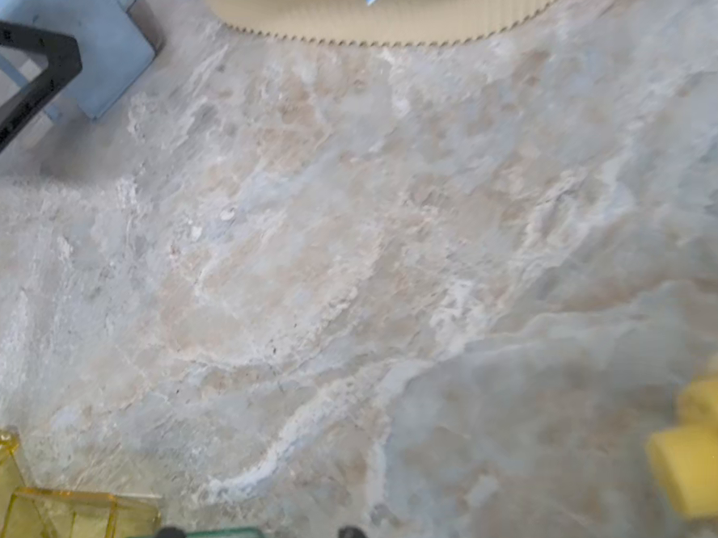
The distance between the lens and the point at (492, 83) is 0.230 m.
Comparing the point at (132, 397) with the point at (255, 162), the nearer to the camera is the point at (132, 397).
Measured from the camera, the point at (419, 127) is 0.230 m away.
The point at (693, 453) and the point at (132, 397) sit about 0.184 m from each other.
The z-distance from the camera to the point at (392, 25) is 0.237 m.
